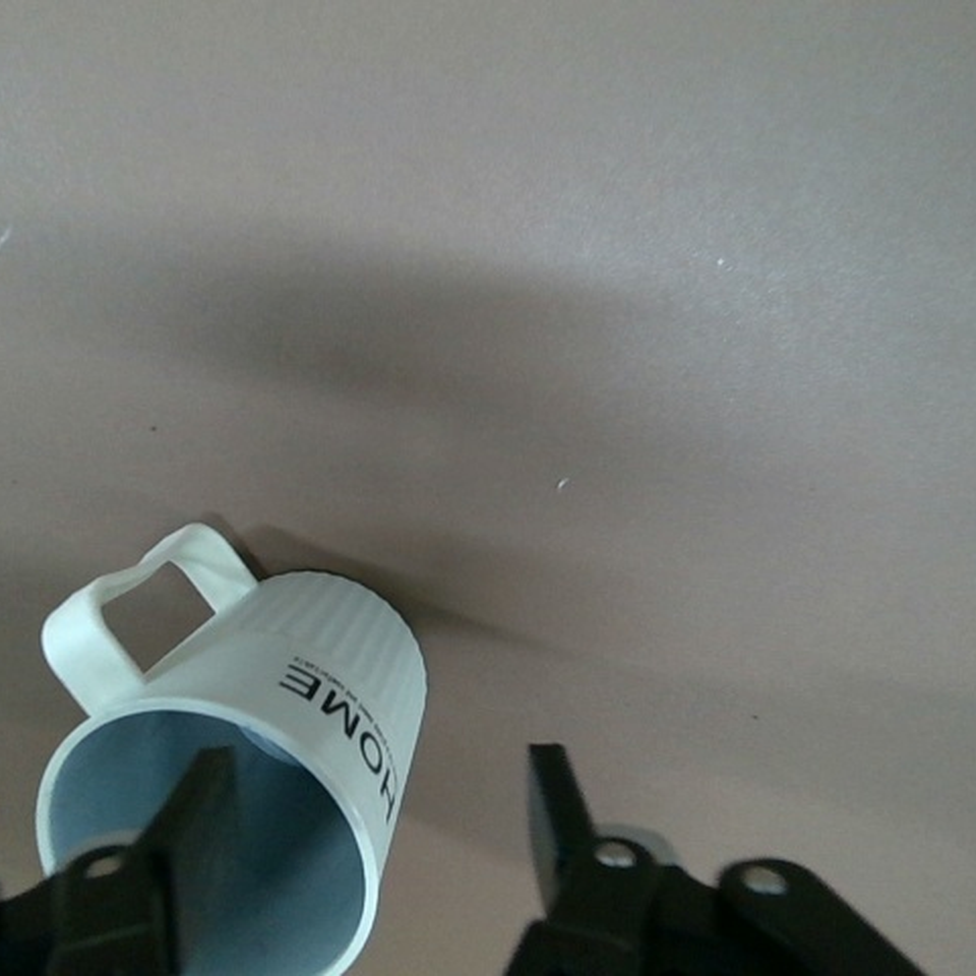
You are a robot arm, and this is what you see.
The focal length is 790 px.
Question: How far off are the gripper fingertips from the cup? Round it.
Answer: 4 centimeters

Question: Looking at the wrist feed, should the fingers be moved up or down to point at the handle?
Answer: up

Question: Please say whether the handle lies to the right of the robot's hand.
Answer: no

